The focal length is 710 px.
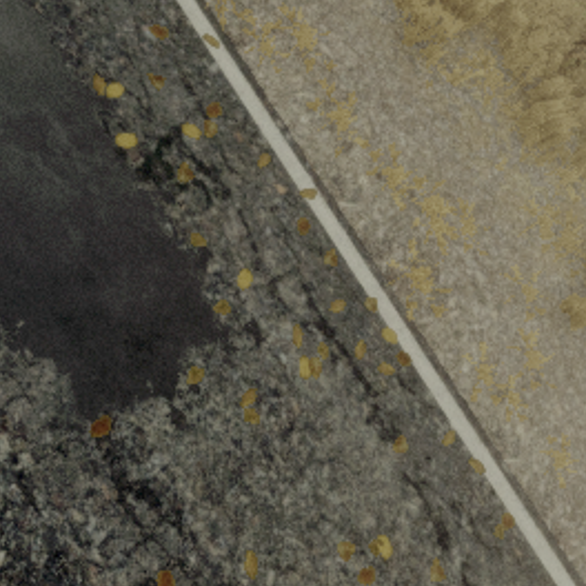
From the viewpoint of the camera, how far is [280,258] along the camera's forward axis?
5296mm

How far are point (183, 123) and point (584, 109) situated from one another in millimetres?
4939

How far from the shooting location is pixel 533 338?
265 inches

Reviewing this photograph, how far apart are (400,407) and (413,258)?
1.27 m

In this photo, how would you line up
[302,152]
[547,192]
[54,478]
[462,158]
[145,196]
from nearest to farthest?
[54,478] < [145,196] < [302,152] < [462,158] < [547,192]

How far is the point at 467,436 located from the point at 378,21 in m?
3.84

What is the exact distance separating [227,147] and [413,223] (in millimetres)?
1900

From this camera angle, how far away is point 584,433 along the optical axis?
6.83 meters

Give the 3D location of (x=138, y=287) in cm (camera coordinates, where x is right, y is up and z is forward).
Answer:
(-103, 6, 461)

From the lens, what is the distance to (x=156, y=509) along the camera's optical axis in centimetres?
438

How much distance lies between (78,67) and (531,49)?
4703 millimetres

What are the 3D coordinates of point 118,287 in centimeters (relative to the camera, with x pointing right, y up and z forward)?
(-114, 6, 454)

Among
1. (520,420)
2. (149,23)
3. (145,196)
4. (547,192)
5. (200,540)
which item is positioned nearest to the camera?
(200,540)

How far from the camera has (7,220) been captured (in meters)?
4.23

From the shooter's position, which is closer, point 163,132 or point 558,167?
point 163,132

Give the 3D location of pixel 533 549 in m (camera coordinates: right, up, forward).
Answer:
(1.82, -1.92, 5.99)

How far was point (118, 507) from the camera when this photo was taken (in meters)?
4.26

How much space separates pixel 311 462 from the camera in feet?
16.5

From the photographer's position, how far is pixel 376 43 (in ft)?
21.6

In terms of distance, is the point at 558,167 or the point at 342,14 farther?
the point at 558,167

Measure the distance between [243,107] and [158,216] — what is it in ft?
4.10

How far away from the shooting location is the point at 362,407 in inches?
212

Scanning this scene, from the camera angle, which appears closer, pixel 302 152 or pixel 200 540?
pixel 200 540
